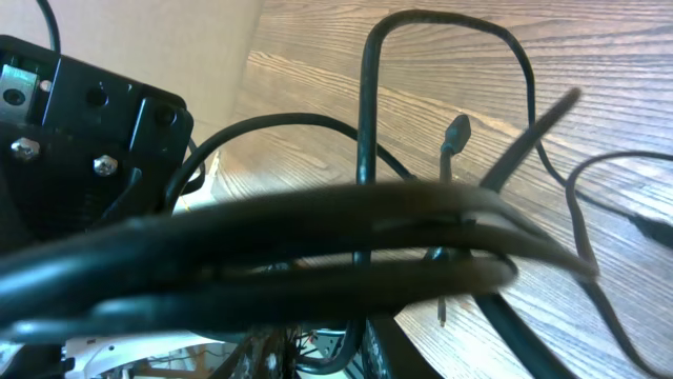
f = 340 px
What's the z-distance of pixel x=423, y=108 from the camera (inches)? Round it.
About 19 inches

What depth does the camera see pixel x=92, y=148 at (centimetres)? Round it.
About 12 centimetres

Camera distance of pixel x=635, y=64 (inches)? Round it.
About 13 inches

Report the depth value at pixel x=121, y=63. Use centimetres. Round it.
About 78 centimetres

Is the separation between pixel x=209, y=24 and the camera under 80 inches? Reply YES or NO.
YES

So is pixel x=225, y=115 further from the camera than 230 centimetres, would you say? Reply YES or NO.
NO

